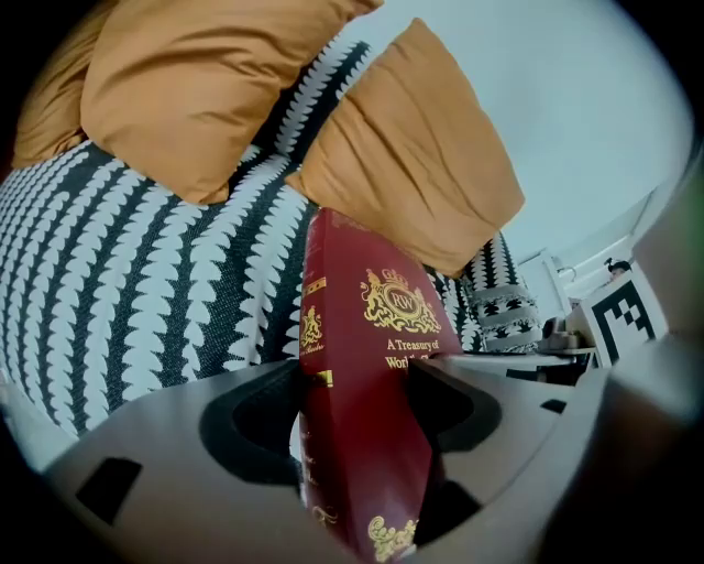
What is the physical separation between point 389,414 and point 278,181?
320mm

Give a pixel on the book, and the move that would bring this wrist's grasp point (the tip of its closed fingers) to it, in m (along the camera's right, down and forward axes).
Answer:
[363,418], offset (-0.004, 0.013, -0.044)

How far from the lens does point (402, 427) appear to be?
0.073 metres

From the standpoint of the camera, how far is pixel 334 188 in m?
0.239

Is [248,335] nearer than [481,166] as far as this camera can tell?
Yes

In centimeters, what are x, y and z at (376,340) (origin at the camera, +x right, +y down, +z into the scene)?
(1.5, 4.0, 10.4)

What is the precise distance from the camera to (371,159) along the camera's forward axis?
0.211 m

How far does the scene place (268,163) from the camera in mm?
260

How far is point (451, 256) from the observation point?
367mm

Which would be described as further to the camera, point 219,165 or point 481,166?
point 481,166

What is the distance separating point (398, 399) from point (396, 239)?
0.893 feet

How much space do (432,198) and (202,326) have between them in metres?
0.346

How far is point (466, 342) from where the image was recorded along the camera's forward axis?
13.66 inches

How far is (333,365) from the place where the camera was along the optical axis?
75 mm

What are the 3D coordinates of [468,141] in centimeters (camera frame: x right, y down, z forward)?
(18.9, -23.0, 19.4)

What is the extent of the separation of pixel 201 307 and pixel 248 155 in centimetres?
30.7

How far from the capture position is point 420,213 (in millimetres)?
272

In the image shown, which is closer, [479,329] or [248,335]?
[248,335]
